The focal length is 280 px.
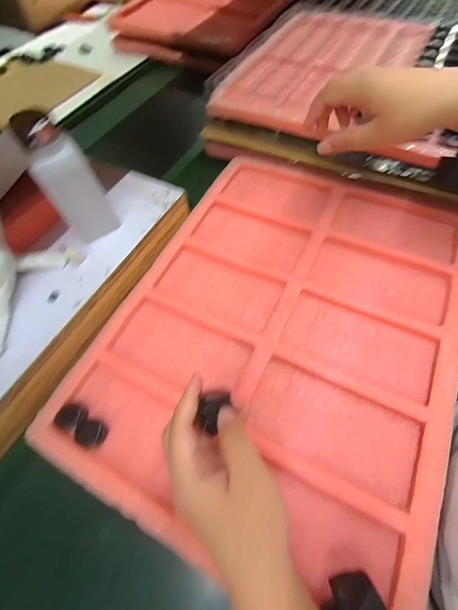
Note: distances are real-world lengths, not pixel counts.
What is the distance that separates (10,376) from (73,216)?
0.182 m

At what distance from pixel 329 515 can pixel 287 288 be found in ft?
0.768

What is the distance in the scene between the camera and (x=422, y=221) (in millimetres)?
404

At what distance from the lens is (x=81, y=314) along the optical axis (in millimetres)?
316

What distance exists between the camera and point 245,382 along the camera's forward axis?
30.7 centimetres

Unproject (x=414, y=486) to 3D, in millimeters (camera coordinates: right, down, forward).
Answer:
(166, 163, 253)

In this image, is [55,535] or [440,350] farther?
[55,535]

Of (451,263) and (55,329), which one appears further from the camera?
(451,263)

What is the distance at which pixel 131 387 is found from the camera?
1.032 ft

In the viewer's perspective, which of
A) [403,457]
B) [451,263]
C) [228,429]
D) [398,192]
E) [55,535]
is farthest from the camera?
[55,535]

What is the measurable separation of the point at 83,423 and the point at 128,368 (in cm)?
6.9

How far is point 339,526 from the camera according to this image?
247mm

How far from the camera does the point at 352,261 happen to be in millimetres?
378

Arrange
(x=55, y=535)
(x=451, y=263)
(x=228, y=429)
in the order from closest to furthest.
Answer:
(x=228, y=429) → (x=451, y=263) → (x=55, y=535)

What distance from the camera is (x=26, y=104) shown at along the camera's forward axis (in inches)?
27.84

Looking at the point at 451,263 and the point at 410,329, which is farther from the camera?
the point at 451,263

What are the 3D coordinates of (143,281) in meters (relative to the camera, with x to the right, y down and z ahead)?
(-0.115, -0.031, 0.379)

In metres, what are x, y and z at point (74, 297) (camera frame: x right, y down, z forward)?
(-0.177, -0.009, 0.323)

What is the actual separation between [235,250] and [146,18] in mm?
871

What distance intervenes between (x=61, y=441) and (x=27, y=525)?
1.285 feet

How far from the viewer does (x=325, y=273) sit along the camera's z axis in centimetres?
36.9

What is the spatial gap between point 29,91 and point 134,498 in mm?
937

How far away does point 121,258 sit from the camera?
35.0 cm
